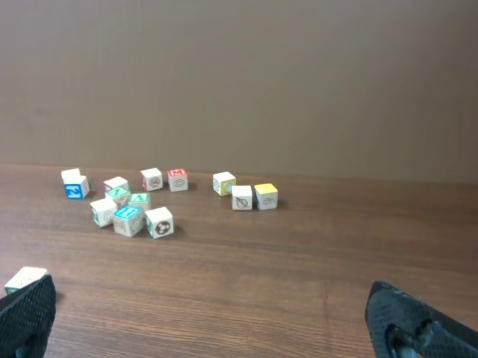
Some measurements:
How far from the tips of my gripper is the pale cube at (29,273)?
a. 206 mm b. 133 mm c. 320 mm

c.

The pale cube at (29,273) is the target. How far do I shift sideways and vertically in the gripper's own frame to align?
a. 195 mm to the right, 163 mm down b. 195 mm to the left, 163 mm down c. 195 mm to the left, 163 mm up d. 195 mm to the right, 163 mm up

b.

